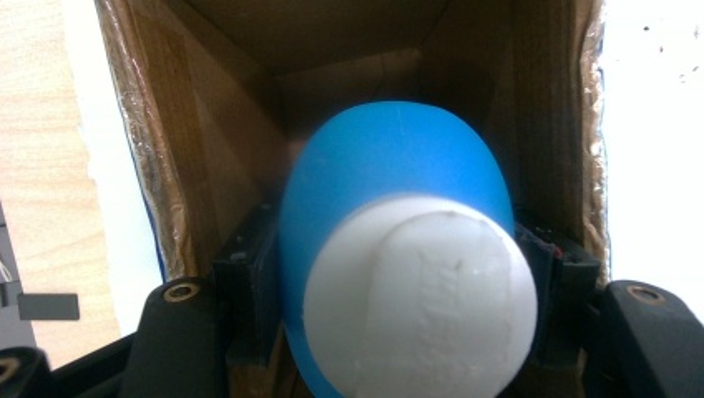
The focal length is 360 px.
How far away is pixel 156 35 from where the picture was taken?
83mm

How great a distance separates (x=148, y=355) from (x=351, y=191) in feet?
0.137

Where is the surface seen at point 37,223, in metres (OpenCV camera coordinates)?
(-0.235, 0.018, 0.267)

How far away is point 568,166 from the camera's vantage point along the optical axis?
0.082 metres

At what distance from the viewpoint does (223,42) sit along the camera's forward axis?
0.429 ft

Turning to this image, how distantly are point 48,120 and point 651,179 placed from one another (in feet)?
1.378

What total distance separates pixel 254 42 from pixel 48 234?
0.240m

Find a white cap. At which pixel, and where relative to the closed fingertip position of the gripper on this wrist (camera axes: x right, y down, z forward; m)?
[399, 249], offset (-0.002, 0.000, -0.058)

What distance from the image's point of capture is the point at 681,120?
23.4 cm

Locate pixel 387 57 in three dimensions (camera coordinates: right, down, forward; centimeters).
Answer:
(2.2, -8.7, 22.1)

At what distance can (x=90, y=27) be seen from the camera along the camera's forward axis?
9.41 inches

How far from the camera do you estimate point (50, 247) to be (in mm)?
269

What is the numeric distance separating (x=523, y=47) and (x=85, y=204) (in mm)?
298

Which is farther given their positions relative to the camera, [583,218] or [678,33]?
[678,33]

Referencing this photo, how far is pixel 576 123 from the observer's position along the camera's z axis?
77 mm

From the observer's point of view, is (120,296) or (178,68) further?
(120,296)

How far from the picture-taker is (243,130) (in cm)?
14.0

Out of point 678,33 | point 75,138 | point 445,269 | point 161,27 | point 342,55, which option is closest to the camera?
point 445,269
